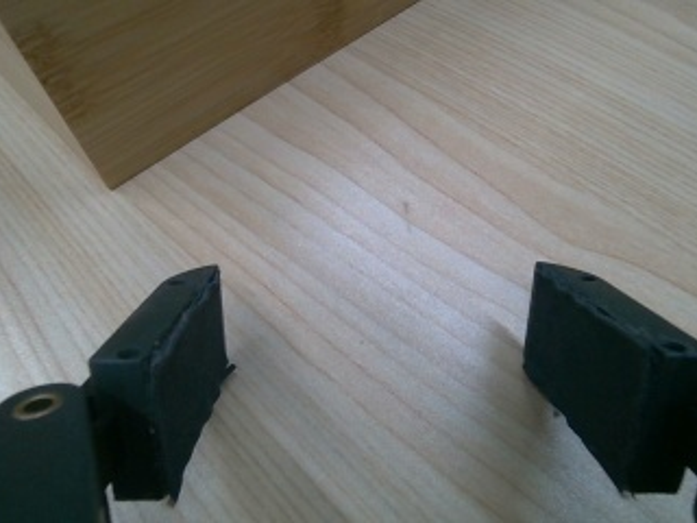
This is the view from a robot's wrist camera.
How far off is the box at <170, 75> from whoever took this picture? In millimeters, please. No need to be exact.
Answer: 118
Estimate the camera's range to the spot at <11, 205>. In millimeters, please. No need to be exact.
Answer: 123
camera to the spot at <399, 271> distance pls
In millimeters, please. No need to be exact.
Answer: 116
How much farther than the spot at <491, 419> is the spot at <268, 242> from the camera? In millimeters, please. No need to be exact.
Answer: 21
